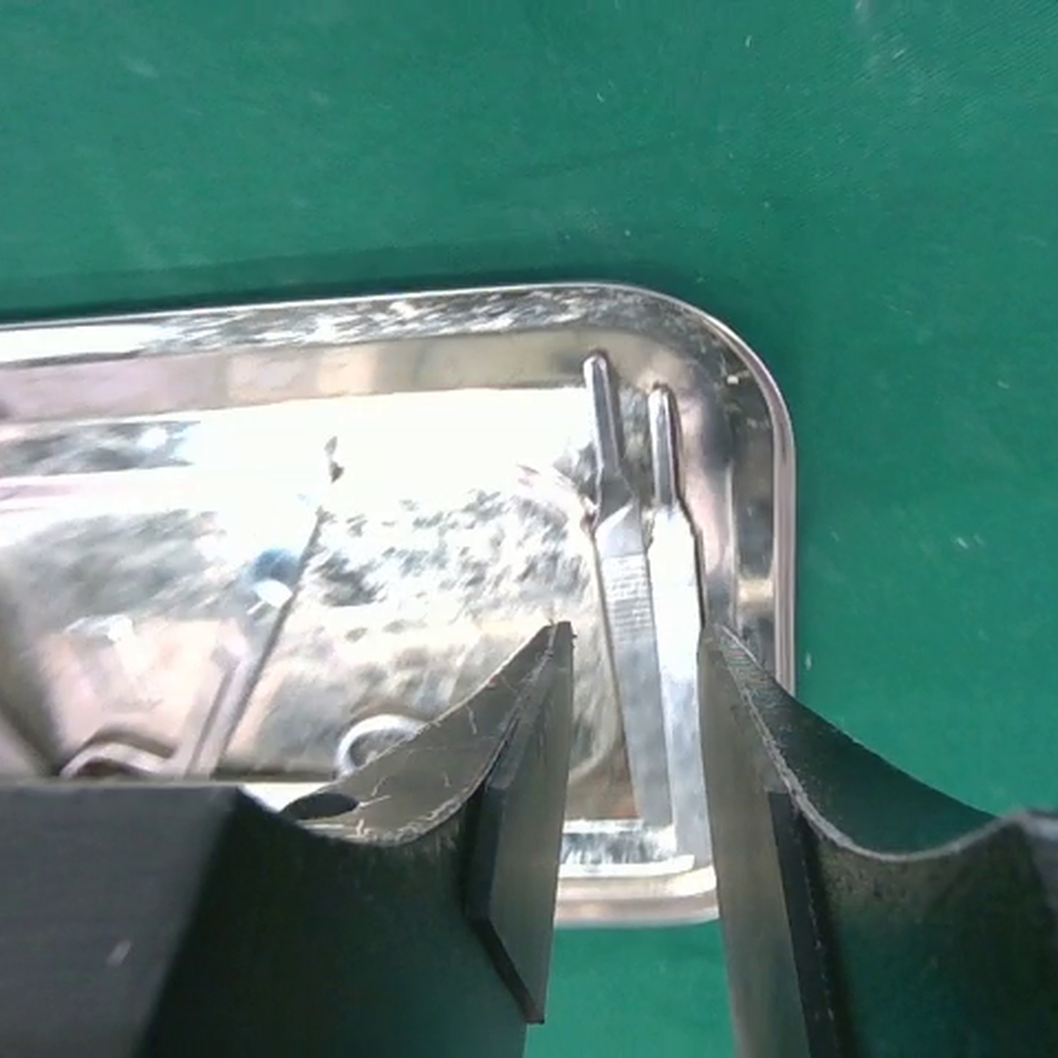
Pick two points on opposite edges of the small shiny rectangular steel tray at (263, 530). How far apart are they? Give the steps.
Real span ≈ 17.1 cm
Edge pixels: (3, 603), (790, 603)
Apparent span = 790 - 3 = 787 px
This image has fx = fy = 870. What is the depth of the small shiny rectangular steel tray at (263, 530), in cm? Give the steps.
Distance = focal length · real span / apparent span = 870 · 17.1 / 787 = 18.9 cm
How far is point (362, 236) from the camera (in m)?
0.15
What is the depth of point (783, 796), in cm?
7.6
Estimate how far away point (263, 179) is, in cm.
14.1
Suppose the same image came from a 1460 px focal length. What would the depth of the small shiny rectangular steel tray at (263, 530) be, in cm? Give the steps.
Distance = focal length · real span / apparent span = 1460 · 17.1 / 787 = 31.7 cm
